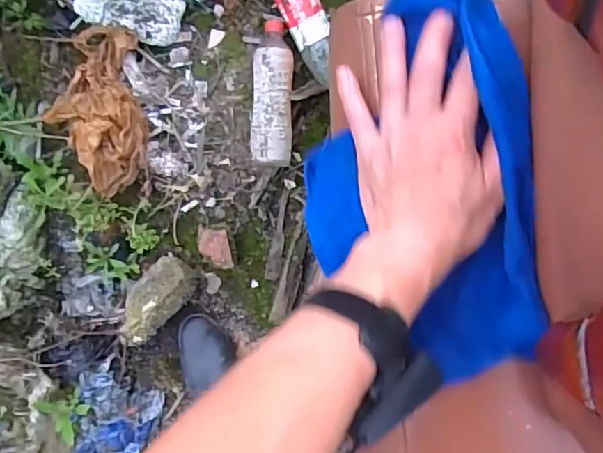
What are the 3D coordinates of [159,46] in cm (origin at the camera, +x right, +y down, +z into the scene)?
(-23.2, -29.5, 91.3)

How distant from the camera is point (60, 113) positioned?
34.58 inches

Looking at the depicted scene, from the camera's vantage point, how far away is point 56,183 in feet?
3.00

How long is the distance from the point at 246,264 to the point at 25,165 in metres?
0.40

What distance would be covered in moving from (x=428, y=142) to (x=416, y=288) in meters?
0.10

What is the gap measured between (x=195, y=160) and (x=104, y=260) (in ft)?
0.78

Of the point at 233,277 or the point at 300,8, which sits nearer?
the point at 300,8

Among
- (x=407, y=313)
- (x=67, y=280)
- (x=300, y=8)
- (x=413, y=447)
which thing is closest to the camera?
(x=407, y=313)

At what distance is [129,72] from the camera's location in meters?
0.91

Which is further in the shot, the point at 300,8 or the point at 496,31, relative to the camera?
the point at 300,8

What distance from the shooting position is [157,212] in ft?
3.21

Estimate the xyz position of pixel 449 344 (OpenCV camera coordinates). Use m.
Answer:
(0.109, 0.087, 0.409)

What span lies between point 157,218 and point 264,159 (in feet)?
0.76

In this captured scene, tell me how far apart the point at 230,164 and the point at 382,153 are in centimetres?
61.1

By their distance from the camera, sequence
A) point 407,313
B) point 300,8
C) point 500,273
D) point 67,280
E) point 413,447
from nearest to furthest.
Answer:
point 407,313, point 500,273, point 413,447, point 300,8, point 67,280

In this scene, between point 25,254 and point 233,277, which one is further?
point 233,277

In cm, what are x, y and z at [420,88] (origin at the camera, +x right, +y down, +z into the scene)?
(8.0, -9.3, 37.6)

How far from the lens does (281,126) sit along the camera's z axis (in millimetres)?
902

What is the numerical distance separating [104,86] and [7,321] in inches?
16.70

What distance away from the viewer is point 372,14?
1.362 feet

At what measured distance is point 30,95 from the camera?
0.93 m

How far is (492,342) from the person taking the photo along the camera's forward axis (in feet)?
1.32

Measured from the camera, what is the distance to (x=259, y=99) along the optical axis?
35.62 inches
